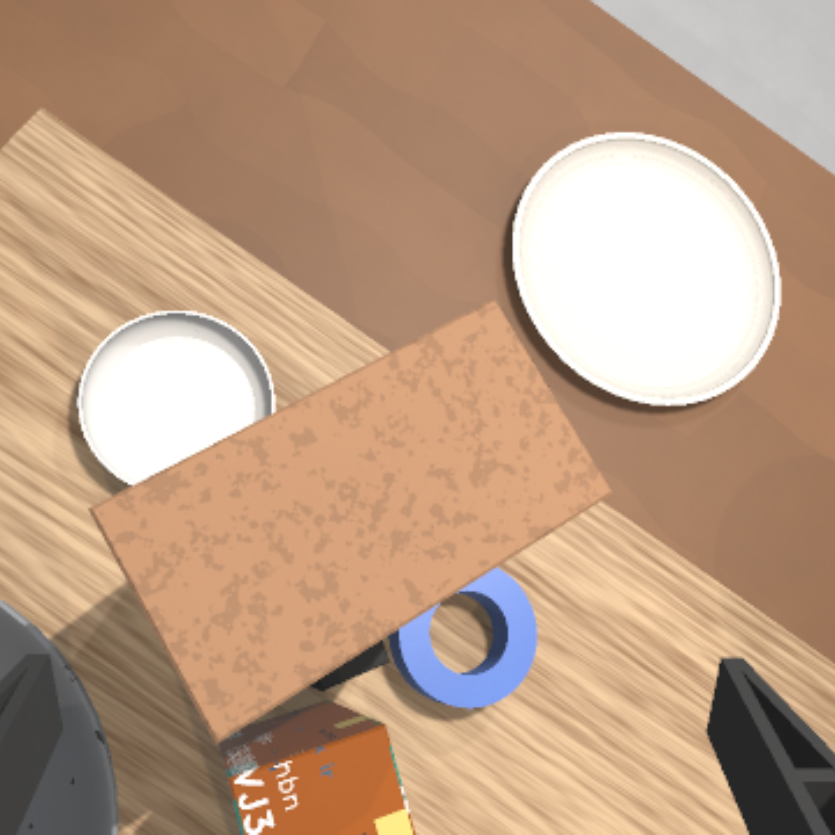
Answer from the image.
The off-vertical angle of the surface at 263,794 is 90°.
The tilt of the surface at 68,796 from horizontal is 50°.
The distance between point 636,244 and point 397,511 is 29 cm.
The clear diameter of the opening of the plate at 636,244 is 13 cm.
